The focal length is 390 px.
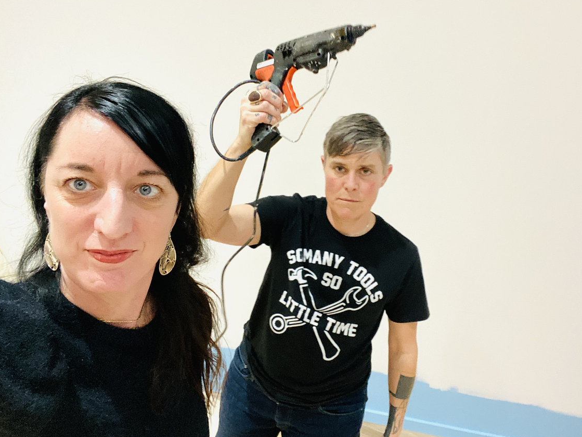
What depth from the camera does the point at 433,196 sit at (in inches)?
66.9

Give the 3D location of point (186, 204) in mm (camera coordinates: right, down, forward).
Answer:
(-203, -28, 796)

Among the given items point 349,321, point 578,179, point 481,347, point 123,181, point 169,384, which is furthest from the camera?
point 481,347

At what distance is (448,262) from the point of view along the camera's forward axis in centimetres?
175

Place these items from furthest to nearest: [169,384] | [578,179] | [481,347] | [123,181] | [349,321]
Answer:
[481,347] > [578,179] > [349,321] > [169,384] > [123,181]

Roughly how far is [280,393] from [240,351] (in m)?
0.20

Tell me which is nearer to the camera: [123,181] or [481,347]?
[123,181]

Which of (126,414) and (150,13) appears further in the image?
(150,13)

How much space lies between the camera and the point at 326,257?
1.11 metres

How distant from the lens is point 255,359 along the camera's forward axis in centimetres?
120

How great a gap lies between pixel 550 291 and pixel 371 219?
3.57ft

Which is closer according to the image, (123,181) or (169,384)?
(123,181)

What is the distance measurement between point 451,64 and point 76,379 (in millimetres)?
1604

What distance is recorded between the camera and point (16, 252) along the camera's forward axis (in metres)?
2.54

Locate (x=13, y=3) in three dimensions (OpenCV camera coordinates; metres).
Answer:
(-1.39, -1.09, 2.11)

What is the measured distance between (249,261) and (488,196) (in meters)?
1.19

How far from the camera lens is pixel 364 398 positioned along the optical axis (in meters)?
1.20

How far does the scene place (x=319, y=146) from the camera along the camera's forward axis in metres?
1.81

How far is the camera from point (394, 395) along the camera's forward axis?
4.02 ft

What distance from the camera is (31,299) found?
64cm

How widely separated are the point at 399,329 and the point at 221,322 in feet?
4.45

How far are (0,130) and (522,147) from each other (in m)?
2.68

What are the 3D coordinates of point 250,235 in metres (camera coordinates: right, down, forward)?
(-0.11, 0.05, 1.12)
